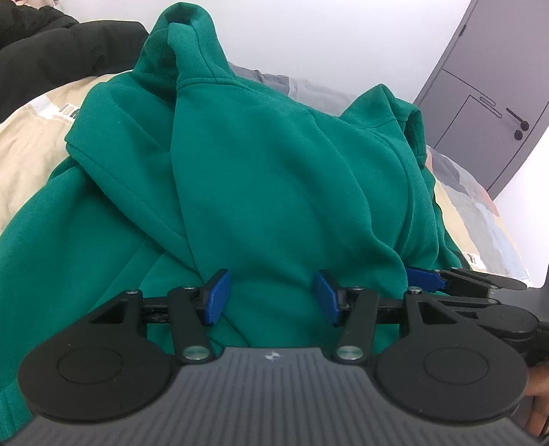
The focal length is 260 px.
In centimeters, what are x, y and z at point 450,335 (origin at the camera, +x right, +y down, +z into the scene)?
(5.3, 3.4, 5.9)

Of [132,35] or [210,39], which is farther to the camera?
[132,35]

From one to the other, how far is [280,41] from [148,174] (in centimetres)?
145.0

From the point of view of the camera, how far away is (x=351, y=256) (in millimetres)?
158

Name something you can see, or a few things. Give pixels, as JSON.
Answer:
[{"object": "grey door", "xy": [490, 101]}]

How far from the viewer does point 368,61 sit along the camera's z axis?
1.318m

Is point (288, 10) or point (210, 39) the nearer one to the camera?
point (210, 39)

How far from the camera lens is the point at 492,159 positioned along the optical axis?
0.949m

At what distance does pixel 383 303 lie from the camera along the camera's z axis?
9.7cm

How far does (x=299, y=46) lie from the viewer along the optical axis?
124.1cm

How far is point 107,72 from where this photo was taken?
314 mm

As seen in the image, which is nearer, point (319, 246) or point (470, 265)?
point (319, 246)

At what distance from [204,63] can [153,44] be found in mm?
88

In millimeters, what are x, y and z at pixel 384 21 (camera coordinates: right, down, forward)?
(666, -1216, 1097)

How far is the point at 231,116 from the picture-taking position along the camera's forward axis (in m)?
0.171

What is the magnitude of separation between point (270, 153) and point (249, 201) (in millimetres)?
35

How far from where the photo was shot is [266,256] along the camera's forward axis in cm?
15.4

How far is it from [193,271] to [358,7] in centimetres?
163.5
